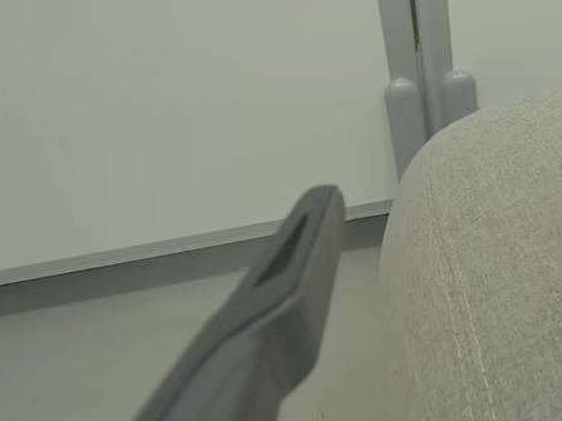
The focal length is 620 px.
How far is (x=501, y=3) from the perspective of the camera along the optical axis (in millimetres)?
617

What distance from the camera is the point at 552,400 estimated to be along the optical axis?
180mm

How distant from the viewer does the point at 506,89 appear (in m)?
0.67

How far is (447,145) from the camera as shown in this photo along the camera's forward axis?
0.34m

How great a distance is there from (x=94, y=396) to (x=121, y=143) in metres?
0.27

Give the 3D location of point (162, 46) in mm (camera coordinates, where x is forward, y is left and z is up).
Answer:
(678, 120, 171)

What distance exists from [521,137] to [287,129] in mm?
440

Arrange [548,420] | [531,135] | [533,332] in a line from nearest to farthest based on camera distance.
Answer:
[548,420]
[533,332]
[531,135]

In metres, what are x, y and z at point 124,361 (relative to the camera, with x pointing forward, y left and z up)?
(0.762, 0.165, -0.166)

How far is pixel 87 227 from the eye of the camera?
0.80 meters

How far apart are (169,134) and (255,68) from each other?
0.12m

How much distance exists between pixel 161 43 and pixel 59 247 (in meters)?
0.29

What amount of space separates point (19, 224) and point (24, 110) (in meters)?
0.15

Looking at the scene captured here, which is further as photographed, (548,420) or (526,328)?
(526,328)

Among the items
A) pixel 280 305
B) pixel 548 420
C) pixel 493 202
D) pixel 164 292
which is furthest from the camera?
pixel 164 292

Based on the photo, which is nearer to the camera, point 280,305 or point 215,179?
point 280,305

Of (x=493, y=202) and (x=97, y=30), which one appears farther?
(x=97, y=30)

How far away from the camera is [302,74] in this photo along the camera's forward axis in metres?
0.68

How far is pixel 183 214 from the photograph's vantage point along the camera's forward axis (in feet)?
2.59

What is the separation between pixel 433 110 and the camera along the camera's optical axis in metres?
0.68

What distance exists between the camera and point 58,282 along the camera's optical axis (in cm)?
92.6

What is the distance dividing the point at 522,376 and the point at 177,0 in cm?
56.0

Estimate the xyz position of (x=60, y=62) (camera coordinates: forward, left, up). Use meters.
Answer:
(0.695, 0.220, 0.154)
